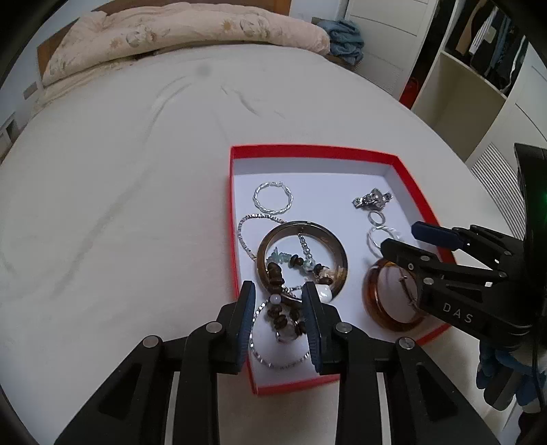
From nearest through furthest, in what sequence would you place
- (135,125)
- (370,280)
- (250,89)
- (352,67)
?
1. (370,280)
2. (135,125)
3. (250,89)
4. (352,67)

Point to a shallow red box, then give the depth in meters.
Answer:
[415,191], 0.197 meters

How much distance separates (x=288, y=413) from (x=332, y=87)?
0.602 meters

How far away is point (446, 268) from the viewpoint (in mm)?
101

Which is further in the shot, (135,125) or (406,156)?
(406,156)

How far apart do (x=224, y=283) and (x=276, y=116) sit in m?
0.257

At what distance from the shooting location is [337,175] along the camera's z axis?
221mm

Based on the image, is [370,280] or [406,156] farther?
[406,156]

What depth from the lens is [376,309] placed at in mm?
148

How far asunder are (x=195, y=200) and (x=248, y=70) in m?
0.460

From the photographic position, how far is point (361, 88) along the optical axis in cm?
48.7

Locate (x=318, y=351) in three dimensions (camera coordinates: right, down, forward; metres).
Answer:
(0.016, 0.045, 0.071)

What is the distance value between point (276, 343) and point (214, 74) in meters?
0.560

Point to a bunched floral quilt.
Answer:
(178,30)

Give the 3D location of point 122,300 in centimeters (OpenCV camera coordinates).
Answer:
(-12.3, 5.4, 12.8)

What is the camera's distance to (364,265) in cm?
17.1

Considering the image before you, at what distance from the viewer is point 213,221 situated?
0.177 metres

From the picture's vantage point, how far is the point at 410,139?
0.340m

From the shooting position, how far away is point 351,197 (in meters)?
0.208
